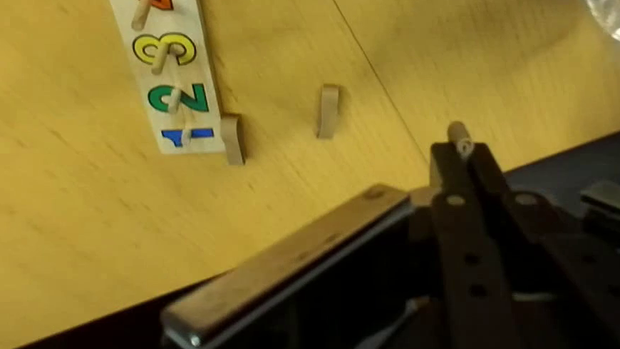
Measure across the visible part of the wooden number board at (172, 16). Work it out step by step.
Real span ≈ 5.6 cm
Opposite edges: (120, 31), (201, 9)
Span in pixels = √((201 - 120)² + (31 - 9)²) = 84 px
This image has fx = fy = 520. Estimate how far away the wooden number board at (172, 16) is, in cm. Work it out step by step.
Distance from the camera = focal length · real span / span in pixels = 520 · 5.6 / 84 = 34.7 cm
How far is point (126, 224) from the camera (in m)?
0.497
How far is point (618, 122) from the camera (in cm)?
47.0
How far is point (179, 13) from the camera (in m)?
0.339
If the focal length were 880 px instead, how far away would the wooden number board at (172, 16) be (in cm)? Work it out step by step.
Distance from the camera = focal length · real span / span in pixels = 880 · 5.6 / 84 = 58.7 cm
